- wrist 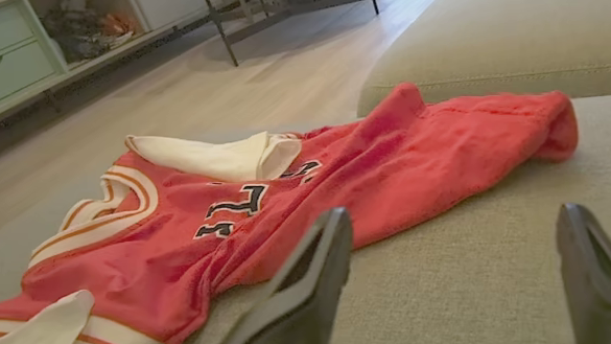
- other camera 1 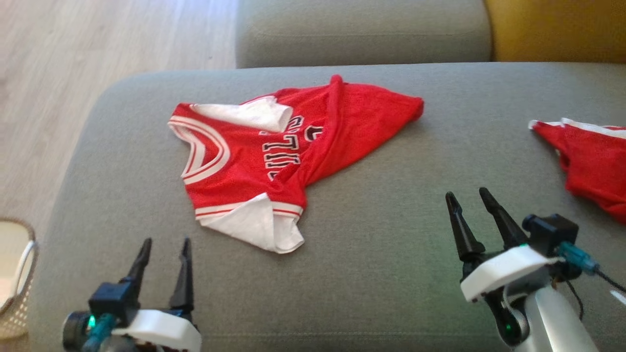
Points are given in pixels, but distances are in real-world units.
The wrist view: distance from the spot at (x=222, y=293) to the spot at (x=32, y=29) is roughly 2188 mm
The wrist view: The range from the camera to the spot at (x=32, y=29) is 2208 mm.
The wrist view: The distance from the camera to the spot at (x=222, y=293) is 332 mm.
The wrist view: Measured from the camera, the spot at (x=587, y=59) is 556 mm away.
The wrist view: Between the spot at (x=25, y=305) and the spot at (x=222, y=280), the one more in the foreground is the spot at (x=222, y=280).
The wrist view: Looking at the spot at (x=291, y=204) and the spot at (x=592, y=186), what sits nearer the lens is the spot at (x=592, y=186).
